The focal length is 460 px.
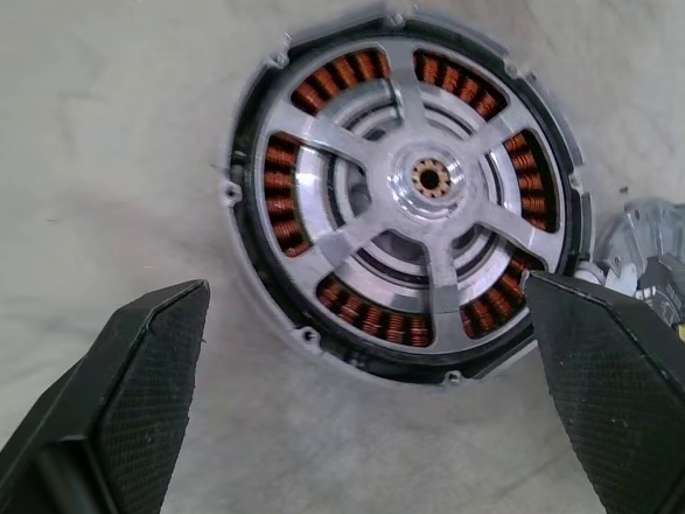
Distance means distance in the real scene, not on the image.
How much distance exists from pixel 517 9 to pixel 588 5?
0.103 feet

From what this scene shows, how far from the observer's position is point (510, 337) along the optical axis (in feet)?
0.362

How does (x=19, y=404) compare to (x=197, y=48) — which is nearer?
(x=19, y=404)

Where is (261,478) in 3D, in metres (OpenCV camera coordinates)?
(-0.019, 0.051, 0.105)

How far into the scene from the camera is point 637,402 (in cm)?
6.5

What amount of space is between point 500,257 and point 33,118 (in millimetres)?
117

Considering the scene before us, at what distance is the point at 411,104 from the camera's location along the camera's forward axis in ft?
0.371

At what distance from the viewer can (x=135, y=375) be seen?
0.203ft

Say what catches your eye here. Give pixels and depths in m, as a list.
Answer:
- motor housing [406, 192]: 0.107 m

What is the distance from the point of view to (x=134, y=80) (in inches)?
4.48

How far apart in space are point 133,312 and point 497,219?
8.4 cm

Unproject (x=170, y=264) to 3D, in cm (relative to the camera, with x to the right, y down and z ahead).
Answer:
(-4.1, 0.2, 10.8)

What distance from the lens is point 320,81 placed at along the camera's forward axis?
0.109 m

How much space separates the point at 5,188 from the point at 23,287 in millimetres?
23

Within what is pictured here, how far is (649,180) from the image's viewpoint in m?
0.158

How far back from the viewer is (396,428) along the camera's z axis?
11.7 centimetres
